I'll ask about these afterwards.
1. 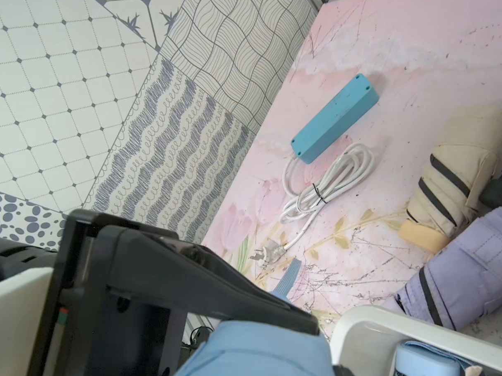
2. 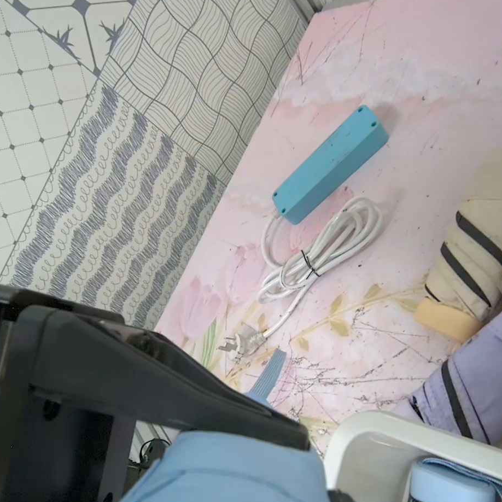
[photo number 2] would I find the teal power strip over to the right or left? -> right
